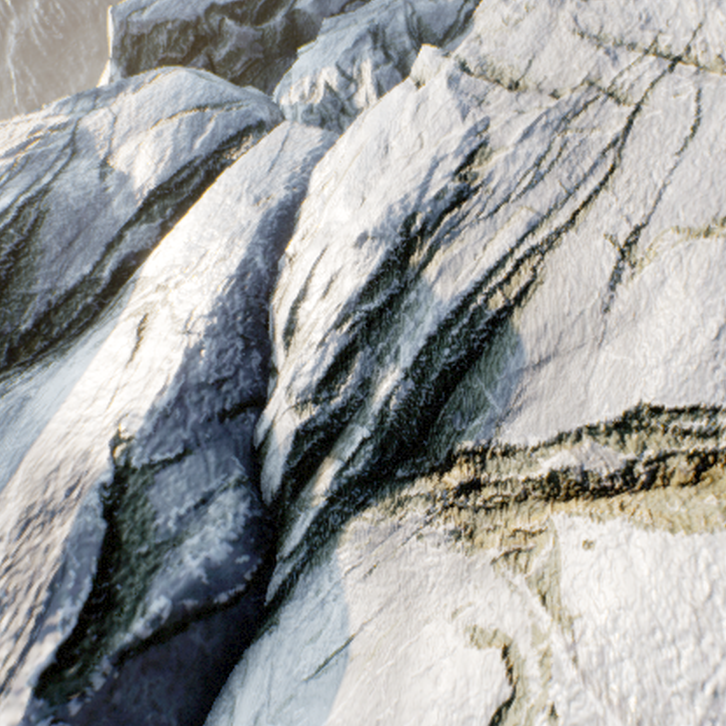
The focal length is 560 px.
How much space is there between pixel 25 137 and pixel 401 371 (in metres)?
11.9

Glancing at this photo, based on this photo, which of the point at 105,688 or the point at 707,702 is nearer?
the point at 707,702

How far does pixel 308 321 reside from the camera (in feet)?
15.0

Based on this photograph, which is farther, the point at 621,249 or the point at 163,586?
the point at 163,586

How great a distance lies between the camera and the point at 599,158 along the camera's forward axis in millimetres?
3263

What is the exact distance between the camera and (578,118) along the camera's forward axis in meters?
3.42

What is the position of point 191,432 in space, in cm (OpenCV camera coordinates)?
(-141, 56, 468)

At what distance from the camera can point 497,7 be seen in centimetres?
454

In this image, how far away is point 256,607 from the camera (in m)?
4.03

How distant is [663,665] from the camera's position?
2055mm

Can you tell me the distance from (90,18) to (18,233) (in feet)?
257

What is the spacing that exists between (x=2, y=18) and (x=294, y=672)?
94626 millimetres

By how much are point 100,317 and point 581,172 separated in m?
6.66

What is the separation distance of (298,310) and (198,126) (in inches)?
251

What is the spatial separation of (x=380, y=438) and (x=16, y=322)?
697 cm

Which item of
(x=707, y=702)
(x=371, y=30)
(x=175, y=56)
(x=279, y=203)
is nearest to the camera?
(x=707, y=702)

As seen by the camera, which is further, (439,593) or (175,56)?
(175,56)

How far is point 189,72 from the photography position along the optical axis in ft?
36.6

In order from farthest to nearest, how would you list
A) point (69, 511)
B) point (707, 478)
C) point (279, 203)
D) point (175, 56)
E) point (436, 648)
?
point (175, 56), point (279, 203), point (69, 511), point (436, 648), point (707, 478)

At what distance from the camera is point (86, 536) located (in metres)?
4.06

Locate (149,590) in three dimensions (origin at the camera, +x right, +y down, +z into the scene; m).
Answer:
(-1.40, 1.48, 3.81)

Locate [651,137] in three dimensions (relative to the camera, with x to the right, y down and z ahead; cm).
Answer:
(163, -128, 306)

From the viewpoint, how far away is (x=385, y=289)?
3974 mm
